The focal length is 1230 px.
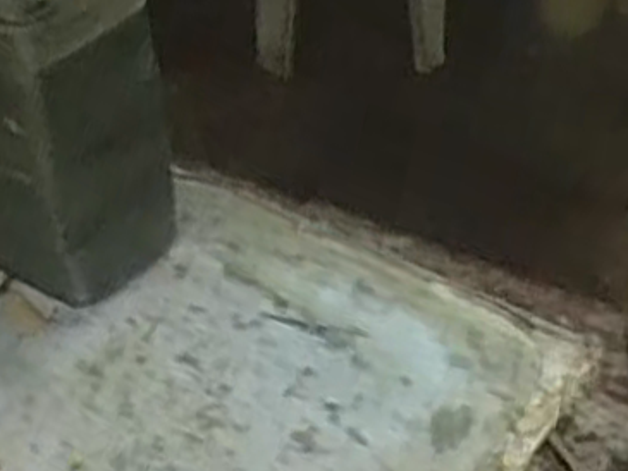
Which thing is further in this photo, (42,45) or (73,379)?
(73,379)

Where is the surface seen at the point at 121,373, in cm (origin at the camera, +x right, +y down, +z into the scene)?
(-12.5, 9.0, 80.2)

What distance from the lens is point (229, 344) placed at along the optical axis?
0.82 metres

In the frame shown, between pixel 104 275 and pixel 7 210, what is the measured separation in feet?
0.26

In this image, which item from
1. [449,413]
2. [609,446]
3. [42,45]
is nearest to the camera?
[42,45]

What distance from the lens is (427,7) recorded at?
169.8 centimetres

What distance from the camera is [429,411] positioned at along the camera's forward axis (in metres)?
0.78

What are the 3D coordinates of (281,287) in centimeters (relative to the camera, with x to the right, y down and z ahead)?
(-2.3, 3.6, 85.9)

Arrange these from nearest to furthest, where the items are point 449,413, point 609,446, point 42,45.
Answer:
point 42,45, point 449,413, point 609,446

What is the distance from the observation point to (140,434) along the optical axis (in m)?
0.76

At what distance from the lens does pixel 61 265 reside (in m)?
0.82

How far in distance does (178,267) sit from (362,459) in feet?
0.68

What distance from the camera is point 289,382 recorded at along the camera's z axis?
79.7 centimetres

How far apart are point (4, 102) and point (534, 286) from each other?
0.88 m

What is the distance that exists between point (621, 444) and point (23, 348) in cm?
74.4

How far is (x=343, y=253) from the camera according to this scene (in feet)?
2.90

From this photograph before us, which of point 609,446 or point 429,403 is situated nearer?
point 429,403

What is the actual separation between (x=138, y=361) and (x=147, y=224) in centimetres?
10.3

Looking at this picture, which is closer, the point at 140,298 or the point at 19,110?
the point at 19,110

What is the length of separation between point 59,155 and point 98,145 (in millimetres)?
35

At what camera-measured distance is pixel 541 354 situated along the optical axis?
2.654 ft

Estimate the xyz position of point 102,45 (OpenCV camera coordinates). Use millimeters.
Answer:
(-130, -117, 750)

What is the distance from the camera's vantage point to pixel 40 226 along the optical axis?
80.4 cm
